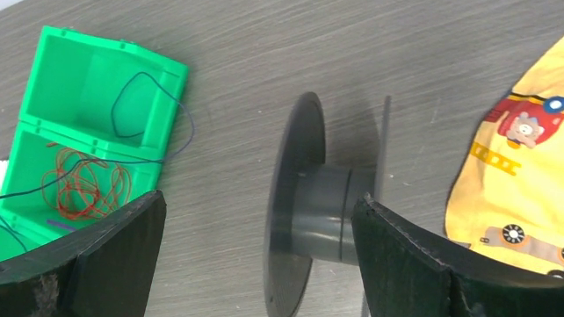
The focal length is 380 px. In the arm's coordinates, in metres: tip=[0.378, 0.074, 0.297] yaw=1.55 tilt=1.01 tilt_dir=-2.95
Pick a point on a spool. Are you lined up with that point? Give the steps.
Spool: pixel (319, 188)
Going straight down, the gripper lands at: (320, 200)
Gap right in the picture ≈ -0.001 m
Gap up in the picture ≈ 0.009 m
Picture right, in the arm's axes = (cos(yaw), sin(yaw)) = (cos(1.55), sin(1.55)) = (0.021, 1.000)
Picture up, in the arm's axes = (-sin(yaw), cos(yaw)) = (-1.000, 0.021)
Move = gap right × picture right + gap up × picture up = -0.001 × (0.021, 1.000) + 0.009 × (-1.000, 0.021) = (-0.009, -0.001) m
Goal = tip + move = (0.378, 0.074) + (-0.009, -0.001) = (0.369, 0.073) m
Distance to move = √((-0.009)² + (-0.001)²) = 0.009 m
Lined up (within 0.02 m)? 0.009 < 0.02, so yes
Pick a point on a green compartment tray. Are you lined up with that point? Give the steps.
Green compartment tray: pixel (114, 114)
Going straight down, the gripper lands at: (320, 200)
Gap right in the picture ≈ -0.299 m
Gap up in the picture ≈ 0.112 m
Picture right, in the arm's axes = (cos(yaw), sin(yaw)) = (cos(1.55), sin(1.55)) = (0.021, 1.000)
Picture up, in the arm's axes = (-sin(yaw), cos(yaw)) = (-1.000, 0.021)
Move = gap right × picture right + gap up × picture up = -0.299 × (0.021, 1.000) + 0.112 × (-1.000, 0.021) = (-0.118, -0.297) m
Goal = tip + move = (0.378, 0.074) + (-0.118, -0.297) = (0.260, -0.223) m
Distance to move = √((-0.118)² + (-0.297)²) = 0.320 m
Lined up (within 0.02 m)? 0.320 ≥ 0.02, so no
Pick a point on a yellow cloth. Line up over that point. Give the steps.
Yellow cloth: pixel (544, 204)
Going straight down, the gripper lands at: (320, 200)
Gap right in the picture ≈ 0.181 m
Gap up in the picture ≈ -0.004 m
Picture right, in the arm's axes = (cos(yaw), sin(yaw)) = (cos(1.55), sin(1.55)) = (0.021, 1.000)
Picture up, in the arm's axes = (-sin(yaw), cos(yaw)) = (-1.000, 0.021)
Move = gap right × picture right + gap up × picture up = 0.181 × (0.021, 1.000) + (-0.004) × (-1.000, 0.021) = (0.008, 0.181) m
Goal = tip + move = (0.378, 0.074) + (0.008, 0.181) = (0.386, 0.255) m
Distance to move = √(0.008² + 0.181²) = 0.181 m
Lined up already (within 0.02 m)? 0.181 ≥ 0.02, so no
